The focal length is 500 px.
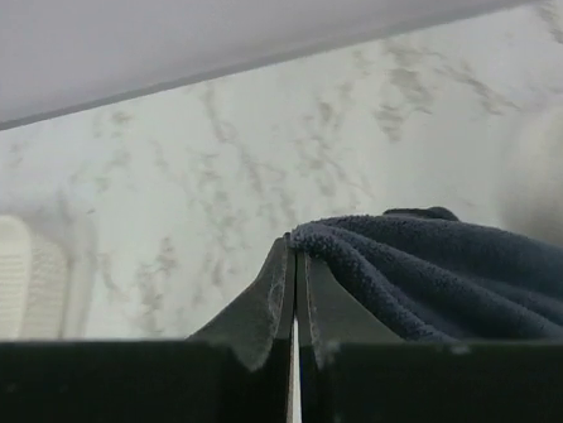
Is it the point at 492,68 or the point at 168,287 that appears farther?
the point at 168,287

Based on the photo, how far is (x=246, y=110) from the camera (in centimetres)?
64.3

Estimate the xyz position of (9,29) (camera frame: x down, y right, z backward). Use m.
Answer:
(-0.229, -0.343, -0.618)

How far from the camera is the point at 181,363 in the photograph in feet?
0.114

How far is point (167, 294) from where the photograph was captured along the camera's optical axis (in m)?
0.628

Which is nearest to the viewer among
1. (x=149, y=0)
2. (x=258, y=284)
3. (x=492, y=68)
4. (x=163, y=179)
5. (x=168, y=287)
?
(x=258, y=284)

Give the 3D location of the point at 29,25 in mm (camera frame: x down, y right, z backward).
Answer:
(-231, -312, -608)

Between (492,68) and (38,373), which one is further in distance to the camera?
(492,68)

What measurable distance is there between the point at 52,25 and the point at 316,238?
23.83 inches

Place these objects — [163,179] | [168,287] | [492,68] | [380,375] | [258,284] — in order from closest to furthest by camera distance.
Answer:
[380,375], [258,284], [492,68], [168,287], [163,179]

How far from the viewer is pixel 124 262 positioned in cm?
67.3

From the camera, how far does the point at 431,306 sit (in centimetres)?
15.6

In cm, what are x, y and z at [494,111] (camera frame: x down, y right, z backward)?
(-10.4, 22.1, -49.7)

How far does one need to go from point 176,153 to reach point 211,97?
90 millimetres

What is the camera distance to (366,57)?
22.88 inches

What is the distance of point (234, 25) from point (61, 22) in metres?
0.212

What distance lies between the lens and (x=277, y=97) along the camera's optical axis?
0.626 m

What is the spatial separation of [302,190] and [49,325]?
1.250 feet

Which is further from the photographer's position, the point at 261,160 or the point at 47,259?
the point at 47,259

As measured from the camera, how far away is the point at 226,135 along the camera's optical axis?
648mm

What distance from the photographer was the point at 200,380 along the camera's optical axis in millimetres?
34

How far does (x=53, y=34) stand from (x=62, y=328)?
1.278 ft

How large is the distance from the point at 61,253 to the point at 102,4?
0.342 metres
